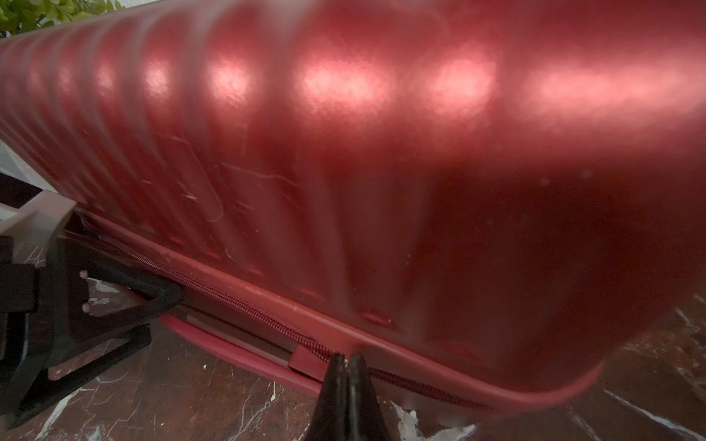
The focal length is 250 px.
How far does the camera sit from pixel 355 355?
90 mm

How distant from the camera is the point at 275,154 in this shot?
0.07 meters

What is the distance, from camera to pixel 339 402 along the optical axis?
6.9cm

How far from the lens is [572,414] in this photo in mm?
193

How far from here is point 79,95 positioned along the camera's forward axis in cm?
9.0

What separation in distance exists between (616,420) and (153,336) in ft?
1.42

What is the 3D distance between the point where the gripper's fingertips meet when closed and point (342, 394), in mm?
22

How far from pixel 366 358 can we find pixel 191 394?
0.23m

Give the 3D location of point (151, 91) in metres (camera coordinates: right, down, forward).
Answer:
(-0.058, -0.037, 0.075)

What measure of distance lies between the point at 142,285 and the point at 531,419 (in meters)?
0.31

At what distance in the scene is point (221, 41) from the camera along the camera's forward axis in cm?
6.4

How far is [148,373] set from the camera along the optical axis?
0.26m

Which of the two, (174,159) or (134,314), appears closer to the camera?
(174,159)

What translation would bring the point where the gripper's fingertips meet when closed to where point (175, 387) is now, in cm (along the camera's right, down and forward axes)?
(-16.6, 10.1, 14.7)

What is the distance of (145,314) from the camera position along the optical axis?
0.17m

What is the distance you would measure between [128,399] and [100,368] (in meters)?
0.09

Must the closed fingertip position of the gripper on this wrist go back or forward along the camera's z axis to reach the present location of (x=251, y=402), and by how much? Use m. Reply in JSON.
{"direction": "forward", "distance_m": 0.130}

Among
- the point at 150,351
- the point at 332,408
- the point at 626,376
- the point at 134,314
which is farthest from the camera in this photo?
the point at 150,351

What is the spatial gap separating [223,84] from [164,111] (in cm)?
2.4

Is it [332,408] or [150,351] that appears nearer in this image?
[332,408]

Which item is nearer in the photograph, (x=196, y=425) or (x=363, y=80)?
(x=363, y=80)

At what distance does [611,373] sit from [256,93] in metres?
0.32

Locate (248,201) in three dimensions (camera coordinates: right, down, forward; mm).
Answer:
(-32, -6, 81)

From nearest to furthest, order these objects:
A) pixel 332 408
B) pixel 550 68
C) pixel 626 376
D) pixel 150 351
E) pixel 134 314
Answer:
1. pixel 550 68
2. pixel 332 408
3. pixel 134 314
4. pixel 626 376
5. pixel 150 351

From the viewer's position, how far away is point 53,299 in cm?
13.3

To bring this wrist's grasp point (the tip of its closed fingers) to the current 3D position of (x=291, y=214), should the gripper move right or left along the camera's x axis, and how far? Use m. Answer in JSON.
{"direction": "left", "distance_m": 0.017}

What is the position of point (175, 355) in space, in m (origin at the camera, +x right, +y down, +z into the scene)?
(-0.181, 0.132, 0.263)
